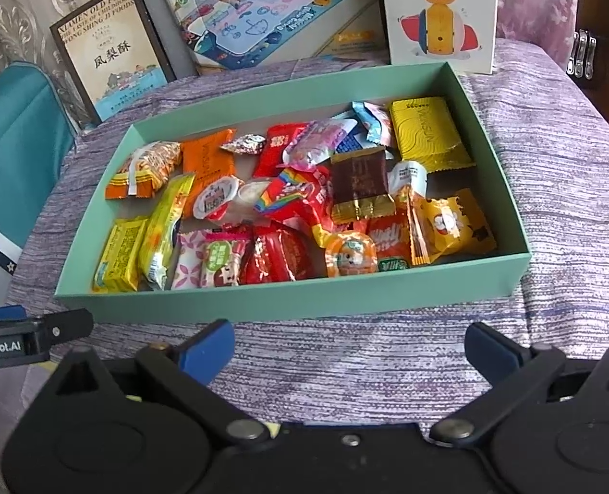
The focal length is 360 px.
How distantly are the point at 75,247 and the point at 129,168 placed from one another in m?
0.101

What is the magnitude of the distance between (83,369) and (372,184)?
0.756ft

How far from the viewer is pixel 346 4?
1.335ft

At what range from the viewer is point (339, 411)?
21.5 cm

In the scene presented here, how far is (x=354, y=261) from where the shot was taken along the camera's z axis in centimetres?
24.5

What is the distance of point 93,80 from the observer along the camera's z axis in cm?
48.9

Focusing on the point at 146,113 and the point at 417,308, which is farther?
the point at 146,113

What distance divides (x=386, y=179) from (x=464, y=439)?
0.760 feet

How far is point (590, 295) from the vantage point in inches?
7.86

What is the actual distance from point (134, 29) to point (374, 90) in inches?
16.82

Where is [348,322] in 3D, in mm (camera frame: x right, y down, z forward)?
(31, 53, 248)

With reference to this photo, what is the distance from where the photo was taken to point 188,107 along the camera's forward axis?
1.217 ft

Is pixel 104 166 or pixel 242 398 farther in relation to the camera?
pixel 104 166

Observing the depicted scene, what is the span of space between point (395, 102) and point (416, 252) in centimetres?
17.9

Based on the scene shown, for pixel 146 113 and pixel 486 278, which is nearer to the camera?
pixel 486 278

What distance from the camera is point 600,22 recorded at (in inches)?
17.56

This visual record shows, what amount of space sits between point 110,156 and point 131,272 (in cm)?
26.8

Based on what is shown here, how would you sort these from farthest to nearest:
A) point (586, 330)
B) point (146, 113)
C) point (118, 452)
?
1. point (146, 113)
2. point (586, 330)
3. point (118, 452)

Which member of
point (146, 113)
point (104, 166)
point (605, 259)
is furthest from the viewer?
point (146, 113)

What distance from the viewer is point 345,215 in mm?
264

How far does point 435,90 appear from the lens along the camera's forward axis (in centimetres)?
33.2

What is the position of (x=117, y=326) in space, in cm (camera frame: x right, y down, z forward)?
(-17.7, 7.4, 29.8)

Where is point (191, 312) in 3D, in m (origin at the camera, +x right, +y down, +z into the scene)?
(-0.085, 0.049, 0.256)
